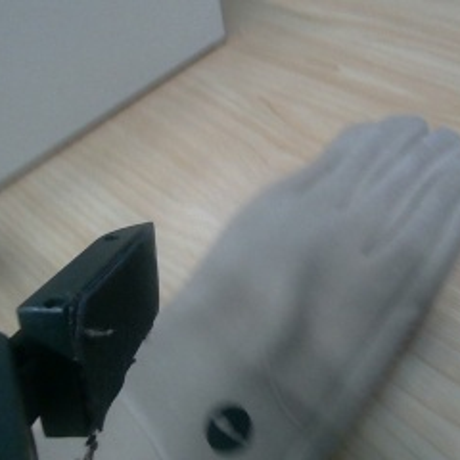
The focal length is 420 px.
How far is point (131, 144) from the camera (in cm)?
26.4
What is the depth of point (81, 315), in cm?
6.6
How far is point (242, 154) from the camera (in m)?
0.25
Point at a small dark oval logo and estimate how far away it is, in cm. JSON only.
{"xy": [229, 432], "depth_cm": 14.8}
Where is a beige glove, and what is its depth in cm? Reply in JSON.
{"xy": [282, 330], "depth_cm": 16.6}
